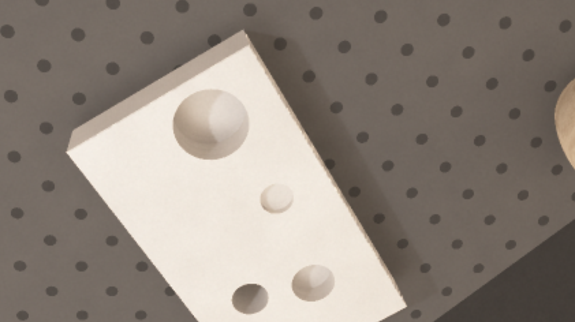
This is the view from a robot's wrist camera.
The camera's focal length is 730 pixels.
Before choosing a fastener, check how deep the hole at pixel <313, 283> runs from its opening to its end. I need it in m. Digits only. 0.010
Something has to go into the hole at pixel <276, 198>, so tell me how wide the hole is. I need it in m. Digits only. 0.015
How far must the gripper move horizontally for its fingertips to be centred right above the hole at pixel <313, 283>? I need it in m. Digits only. 0.090
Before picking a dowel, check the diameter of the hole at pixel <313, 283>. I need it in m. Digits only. 0.021
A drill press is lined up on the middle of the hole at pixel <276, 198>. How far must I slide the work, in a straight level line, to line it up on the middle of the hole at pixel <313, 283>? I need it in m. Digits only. 0.049
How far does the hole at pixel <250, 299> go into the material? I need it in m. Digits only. 0.021
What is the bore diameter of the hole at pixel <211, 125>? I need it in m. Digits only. 0.032
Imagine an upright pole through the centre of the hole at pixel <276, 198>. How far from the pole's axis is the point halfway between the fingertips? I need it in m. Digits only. 0.041
